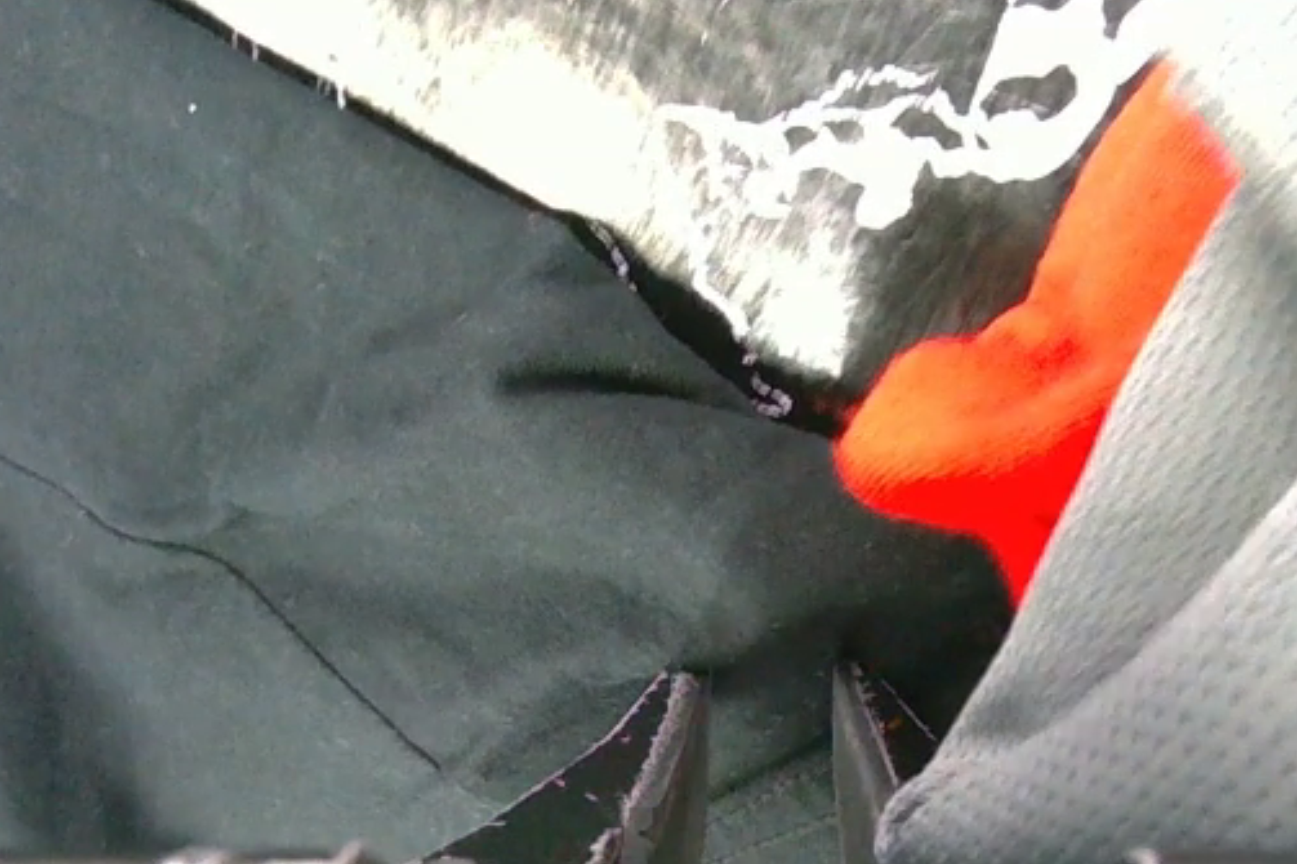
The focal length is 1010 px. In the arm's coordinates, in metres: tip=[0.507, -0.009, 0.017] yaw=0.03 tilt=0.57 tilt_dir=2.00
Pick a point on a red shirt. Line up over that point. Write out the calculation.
Red shirt: at (1030, 413)
Going straight down, the gripper lands at: (769, 681)
Offset right in the image ≈ 0.035 m
Offset up in the image ≈ 0.051 m
Image right, in the arm's axes = (cos(yaw), sin(yaw)) = (cos(0.03), sin(0.03)) = (1.000, 0.030)
Image up, in the arm's axes = (-sin(yaw), cos(yaw)) = (-0.030, 1.000)
Move = offset right · image right + offset up · image up = 0.035 · (1.000, 0.030) + 0.051 · (-0.030, 1.000) = (0.033, 0.052) m
Target = tip + move = (0.507, -0.009) + (0.033, 0.052) = (0.540, 0.043) m
Length of the move = √(0.033² + 0.052²) = 0.062 m
Lined up to begin with (within 0.02 m)? 0.062 ≥ 0.02, so no
